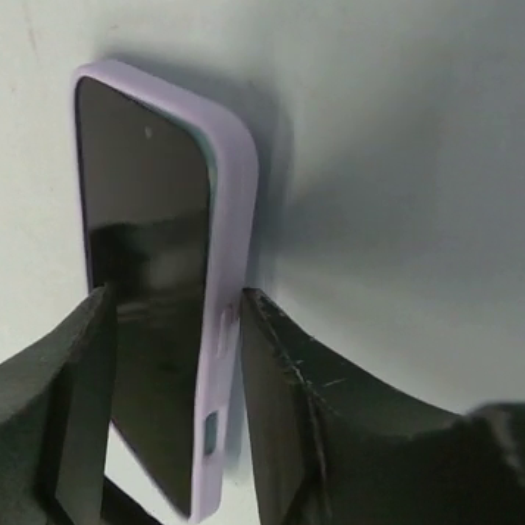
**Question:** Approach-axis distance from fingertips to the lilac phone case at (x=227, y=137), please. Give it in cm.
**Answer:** Approximately 1.9 cm

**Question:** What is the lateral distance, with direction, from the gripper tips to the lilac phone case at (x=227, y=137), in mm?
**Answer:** 11 mm right

